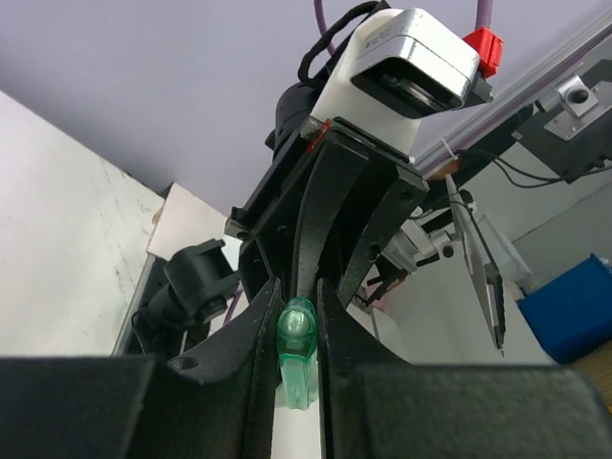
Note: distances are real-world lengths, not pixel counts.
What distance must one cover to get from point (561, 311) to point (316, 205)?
2432 mm

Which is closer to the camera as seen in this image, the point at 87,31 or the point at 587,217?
the point at 87,31

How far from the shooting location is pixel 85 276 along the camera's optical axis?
1.684ft

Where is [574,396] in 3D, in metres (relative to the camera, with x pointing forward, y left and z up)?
(0.033, -0.023, -0.015)

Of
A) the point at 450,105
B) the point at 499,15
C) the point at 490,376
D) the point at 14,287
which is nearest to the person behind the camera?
the point at 490,376

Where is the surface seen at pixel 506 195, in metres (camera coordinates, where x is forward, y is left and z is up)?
(2.707, -1.389, 0.236)

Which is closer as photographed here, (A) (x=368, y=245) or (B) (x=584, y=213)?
(A) (x=368, y=245)

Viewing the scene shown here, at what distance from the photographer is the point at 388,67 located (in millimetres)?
165

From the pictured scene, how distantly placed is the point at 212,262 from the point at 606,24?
65.6 cm

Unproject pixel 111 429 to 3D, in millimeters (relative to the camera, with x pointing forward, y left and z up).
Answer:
(32, 16, -16)

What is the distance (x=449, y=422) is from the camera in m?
0.033

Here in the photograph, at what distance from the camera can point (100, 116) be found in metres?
0.672

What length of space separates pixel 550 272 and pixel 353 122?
2.924 m

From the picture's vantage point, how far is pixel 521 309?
2.311 m

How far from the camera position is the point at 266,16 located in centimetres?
59.4

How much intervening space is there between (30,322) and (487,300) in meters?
0.617

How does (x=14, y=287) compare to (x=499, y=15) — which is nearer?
(x=14, y=287)

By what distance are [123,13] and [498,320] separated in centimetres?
72.6

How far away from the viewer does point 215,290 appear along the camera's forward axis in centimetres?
46.2

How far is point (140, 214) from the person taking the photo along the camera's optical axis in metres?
0.657

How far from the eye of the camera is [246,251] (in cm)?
23.3

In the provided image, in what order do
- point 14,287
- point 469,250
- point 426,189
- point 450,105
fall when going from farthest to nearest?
1. point 469,250
2. point 14,287
3. point 426,189
4. point 450,105
